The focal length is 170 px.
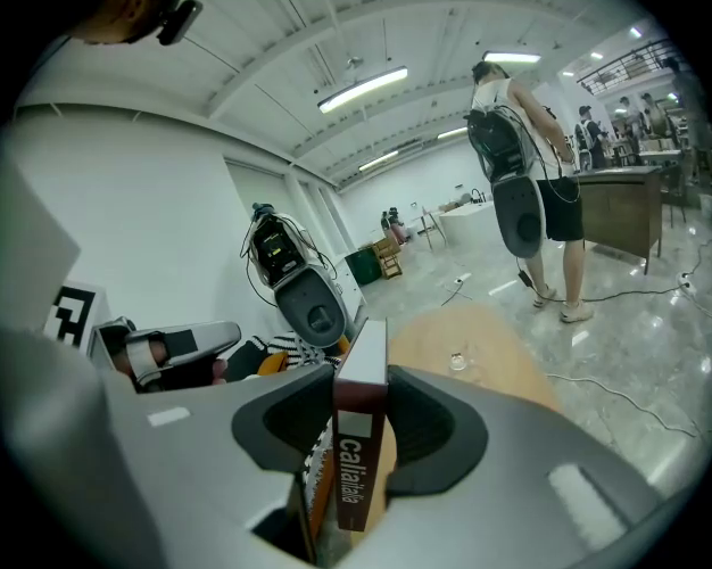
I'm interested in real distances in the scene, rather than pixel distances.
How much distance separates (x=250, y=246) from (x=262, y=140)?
2.059m

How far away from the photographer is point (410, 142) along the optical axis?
11.553 feet

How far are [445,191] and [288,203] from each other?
152.59 inches

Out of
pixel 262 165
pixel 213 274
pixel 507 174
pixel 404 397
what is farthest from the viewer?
pixel 262 165

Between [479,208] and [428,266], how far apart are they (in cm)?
115.3

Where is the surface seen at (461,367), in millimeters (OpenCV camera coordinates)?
(316, 251, 440)

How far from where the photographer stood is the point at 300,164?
2.826 metres

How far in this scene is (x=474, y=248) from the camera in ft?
6.902

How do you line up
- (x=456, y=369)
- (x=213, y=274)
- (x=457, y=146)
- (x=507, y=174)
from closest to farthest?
1. (x=456, y=369)
2. (x=507, y=174)
3. (x=213, y=274)
4. (x=457, y=146)

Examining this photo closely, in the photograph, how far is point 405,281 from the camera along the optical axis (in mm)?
2401

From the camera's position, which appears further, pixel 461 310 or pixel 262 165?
pixel 262 165

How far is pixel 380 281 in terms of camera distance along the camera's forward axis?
289.6 centimetres

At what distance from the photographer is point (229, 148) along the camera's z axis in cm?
139.2

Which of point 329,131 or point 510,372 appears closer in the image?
point 510,372

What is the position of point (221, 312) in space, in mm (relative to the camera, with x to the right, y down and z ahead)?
(-882, 184, 958)

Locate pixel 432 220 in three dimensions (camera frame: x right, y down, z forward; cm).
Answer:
(158.4, -133.2, 323.2)

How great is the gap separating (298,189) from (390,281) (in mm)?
2277

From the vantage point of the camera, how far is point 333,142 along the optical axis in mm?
2768

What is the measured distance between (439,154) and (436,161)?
0.761 feet

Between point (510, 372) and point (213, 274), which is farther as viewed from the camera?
point (213, 274)

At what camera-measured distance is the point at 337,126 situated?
2.228m

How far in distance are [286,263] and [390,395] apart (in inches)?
39.71

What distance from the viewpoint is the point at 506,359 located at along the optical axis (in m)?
0.371
